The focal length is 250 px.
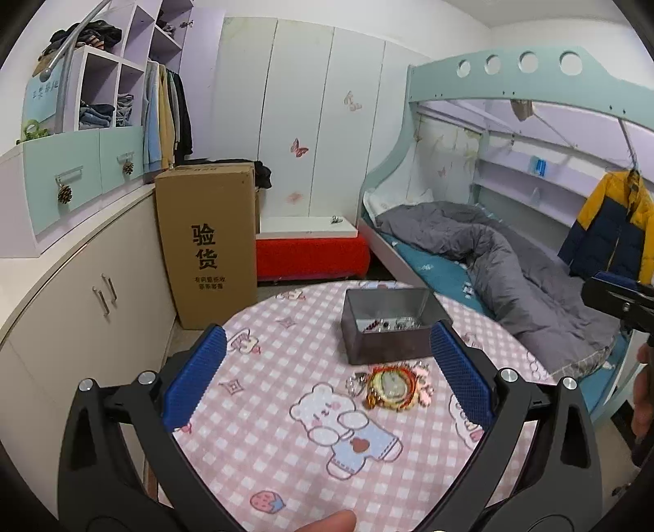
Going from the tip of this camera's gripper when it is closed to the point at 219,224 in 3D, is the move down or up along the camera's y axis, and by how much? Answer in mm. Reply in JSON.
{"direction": "up", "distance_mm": 153}

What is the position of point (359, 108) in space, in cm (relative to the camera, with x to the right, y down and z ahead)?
(21.8, -101.2, 156.7)

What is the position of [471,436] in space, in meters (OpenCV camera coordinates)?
(0.173, 0.223, 0.209)

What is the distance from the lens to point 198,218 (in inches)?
37.80

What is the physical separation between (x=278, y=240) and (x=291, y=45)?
133.2 centimetres

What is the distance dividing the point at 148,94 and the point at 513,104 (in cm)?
170.6

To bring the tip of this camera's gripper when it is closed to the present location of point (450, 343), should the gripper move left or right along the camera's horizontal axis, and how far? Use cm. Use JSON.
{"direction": "right", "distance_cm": 4.9}

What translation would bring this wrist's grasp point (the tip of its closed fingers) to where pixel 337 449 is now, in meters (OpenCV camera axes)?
(0.009, 0.171, 0.075)

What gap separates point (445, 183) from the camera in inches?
78.26

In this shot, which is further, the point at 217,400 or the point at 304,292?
the point at 304,292

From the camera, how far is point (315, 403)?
0.850 feet

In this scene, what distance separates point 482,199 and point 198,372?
2.528 meters

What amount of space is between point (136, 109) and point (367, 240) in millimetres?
1626

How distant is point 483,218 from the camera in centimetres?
153.6

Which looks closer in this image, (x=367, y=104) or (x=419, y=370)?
(x=419, y=370)

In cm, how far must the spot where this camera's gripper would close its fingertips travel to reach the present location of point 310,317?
28.1

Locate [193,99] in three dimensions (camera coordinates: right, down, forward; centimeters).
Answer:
(-84.1, -94.6, 118.7)

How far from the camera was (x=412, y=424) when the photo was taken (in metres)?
0.236

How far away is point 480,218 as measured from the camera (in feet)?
5.070

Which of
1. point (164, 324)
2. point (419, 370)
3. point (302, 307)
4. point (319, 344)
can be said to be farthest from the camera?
point (164, 324)

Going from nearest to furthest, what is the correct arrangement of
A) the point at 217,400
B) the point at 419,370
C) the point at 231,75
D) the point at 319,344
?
the point at 217,400 → the point at 419,370 → the point at 319,344 → the point at 231,75

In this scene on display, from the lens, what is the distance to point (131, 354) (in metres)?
0.623

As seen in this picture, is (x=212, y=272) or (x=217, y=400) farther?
(x=212, y=272)

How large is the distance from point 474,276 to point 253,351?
3.726 feet

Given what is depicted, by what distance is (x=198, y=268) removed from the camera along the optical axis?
1060 millimetres

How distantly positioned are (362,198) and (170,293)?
4.660 ft

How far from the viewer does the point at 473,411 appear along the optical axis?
6.2 cm
